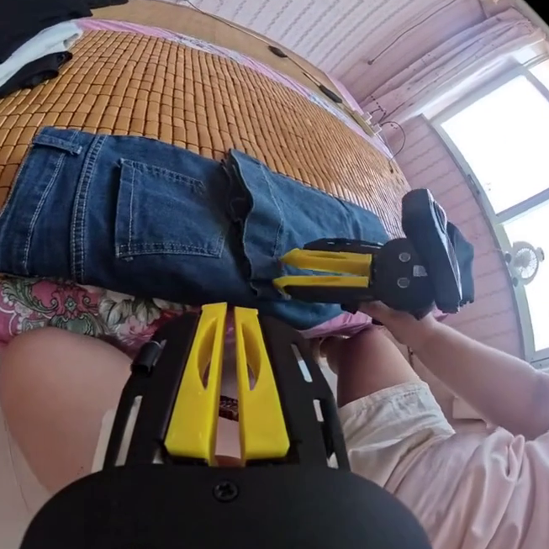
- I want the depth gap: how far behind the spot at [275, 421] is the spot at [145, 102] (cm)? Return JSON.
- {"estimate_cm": 26.3}
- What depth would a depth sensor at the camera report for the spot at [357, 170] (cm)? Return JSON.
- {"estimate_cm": 77.6}
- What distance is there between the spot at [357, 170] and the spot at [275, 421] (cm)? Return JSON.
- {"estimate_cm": 87.4}
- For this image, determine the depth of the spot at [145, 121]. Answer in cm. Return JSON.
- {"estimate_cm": 30.9}
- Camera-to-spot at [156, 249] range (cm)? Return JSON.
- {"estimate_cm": 20.8}
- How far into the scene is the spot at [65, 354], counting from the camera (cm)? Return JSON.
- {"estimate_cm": 16.1}
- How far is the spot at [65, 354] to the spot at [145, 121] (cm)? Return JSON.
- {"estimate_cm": 36.6}
